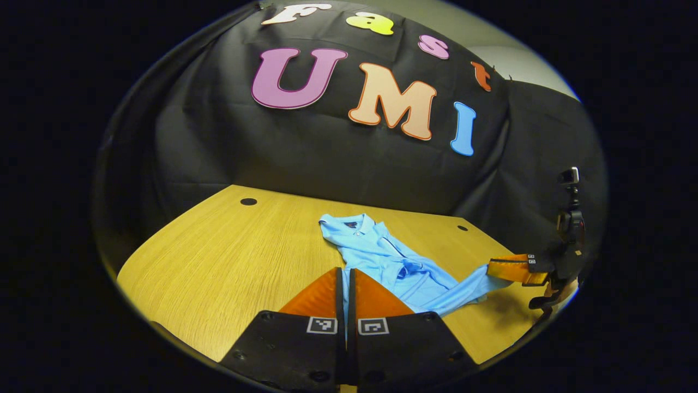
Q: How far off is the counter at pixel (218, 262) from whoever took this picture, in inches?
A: Roughly 8.3 inches
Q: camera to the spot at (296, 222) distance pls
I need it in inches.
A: Roughly 16.3 inches
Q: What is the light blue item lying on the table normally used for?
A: Wearing as clothing
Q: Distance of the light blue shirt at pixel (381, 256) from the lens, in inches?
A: Roughly 12.0 inches
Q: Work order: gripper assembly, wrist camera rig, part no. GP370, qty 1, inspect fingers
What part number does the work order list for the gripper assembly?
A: GP370
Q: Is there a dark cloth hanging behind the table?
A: Yes, a black one
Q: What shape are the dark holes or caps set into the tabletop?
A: Round
